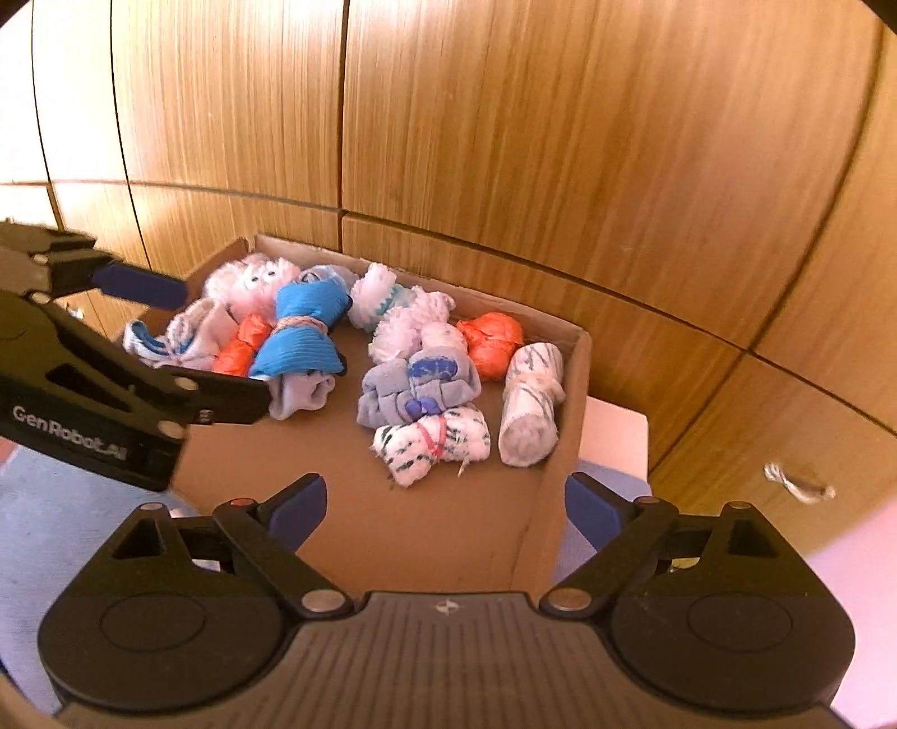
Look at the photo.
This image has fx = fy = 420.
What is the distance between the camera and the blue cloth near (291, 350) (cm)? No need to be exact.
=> It's 24 cm away.
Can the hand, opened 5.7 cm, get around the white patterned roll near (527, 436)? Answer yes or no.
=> Yes
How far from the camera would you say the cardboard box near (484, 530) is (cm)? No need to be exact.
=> Around 23 cm.
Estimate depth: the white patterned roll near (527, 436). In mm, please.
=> Its depth is about 245 mm.
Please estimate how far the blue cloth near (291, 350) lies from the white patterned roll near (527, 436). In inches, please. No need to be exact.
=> Around 6 in, point to point.
